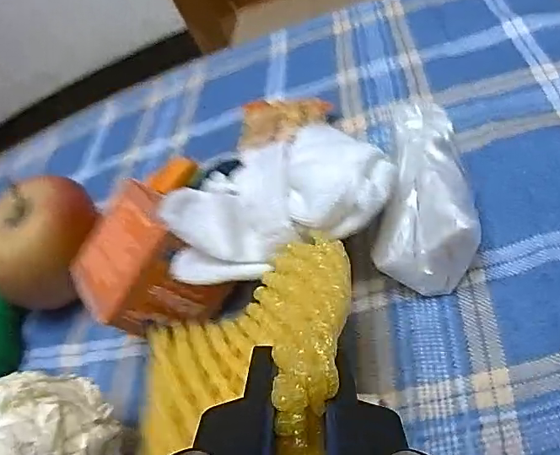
Q: Distance to point (137, 186) exceeds distance to the paper ball @ (37, 419) by how much, in inches? Round it. Number only.
A: 2
Q: How far apart are point (258, 204) and the paper ball @ (37, 419) in real space, point to point, in inches? Round it. Number only.
A: 4
Q: Could you estimate how far point (51, 158) is from the camera, in inches? Round it. Number only.
A: 16
Q: From the camera's point of view, is point (85, 310) or point (119, 219) farther away?
A: point (85, 310)
Q: I'd like the distance from the camera to point (393, 386). Answer in inches. Round it. Number only.
A: 6
Q: Estimate, in the real 3D scene, the distance from point (137, 186) to point (298, 422). Answer in inches. Round it. Number only.
A: 5
Q: What's the camera depth reading for point (298, 422), in inches? Round it. Number only.
A: 4
